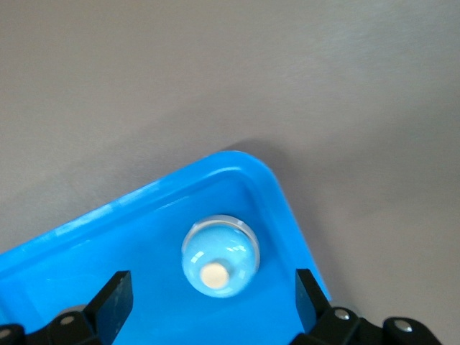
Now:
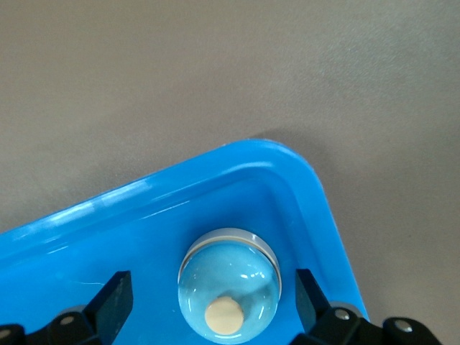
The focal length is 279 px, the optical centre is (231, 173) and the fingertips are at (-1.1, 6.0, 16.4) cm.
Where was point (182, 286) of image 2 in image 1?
[185, 257]
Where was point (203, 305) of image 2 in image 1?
[200, 269]
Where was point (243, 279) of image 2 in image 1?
[227, 250]
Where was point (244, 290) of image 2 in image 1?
[229, 258]
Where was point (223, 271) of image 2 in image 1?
[213, 245]
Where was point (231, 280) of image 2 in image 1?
[219, 251]
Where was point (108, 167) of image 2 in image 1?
[125, 175]
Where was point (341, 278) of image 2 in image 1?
[300, 253]
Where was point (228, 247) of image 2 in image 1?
[216, 228]
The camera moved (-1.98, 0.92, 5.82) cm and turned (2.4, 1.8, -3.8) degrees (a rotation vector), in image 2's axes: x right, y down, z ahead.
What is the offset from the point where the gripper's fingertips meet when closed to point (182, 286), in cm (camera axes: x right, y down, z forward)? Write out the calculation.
Same point in image 1: (185, 257)
Lens distortion: small
Corrected for the turn = (185, 257) rotated by (-2.4, -1.8, 3.8) degrees = (169, 267)
Disparity in y = 267 - 286 = -19 px
Pixels from centre = 267 - 173 = 94 px
Depth = (focal length * move down - pixels from centre * move ahead) / disparity = (279 * 0.92 - 94 * 5.82) / (-19) = (256.68 - 547.08) / (-19) = -290.4 / (-19) = 15.3 cm
Right of the camera = (x - centre x) * depth / focal length = (182 - 231) * 15.3 / 279 = -2.7 cm
Down from the camera = (y - centre y) * depth / focal length = (286 - 173) * 15.3 / 279 = 6.2 cm
Offset = (right, down, depth) - fingertips = (-2.7, 6.2, 15.3) - (-1.1, 6.0, 16.4) = (-1.6, 0.2, -1.1) cm
Between the fingers? yes
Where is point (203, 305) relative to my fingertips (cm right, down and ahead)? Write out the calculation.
Same point in image 1: (200, 269)
Lens distortion: small
Corrected for the turn = (200, 269) rotated by (-2.4, -1.8, 3.8) degrees = (184, 280)
Disparity in y = 280 - 305 = -25 px
Pixels from centre = 280 - 173 = 107 px
Depth = (focal length * move down - pixels from centre * move ahead) / disparity = (279 * 0.92 - 107 * 5.82) / (-25) = (256.68 - 622.74) / (-25) = -366.06 / (-25) = 14.6 cm
Right of the camera = (x - centre x) * depth / focal length = (203 - 231) * 14.6 / 279 = -1.5 cm
Down from the camera = (y - centre y) * depth / focal length = (305 - 173) * 14.6 / 279 = 6.9 cm
Offset = (right, down, depth) - fingertips = (-1.5, 6.9, 14.6) - (-1.1, 6.0, 16.4) = (-0.4, 0.9, -1.8) cm
Between the fingers? yes
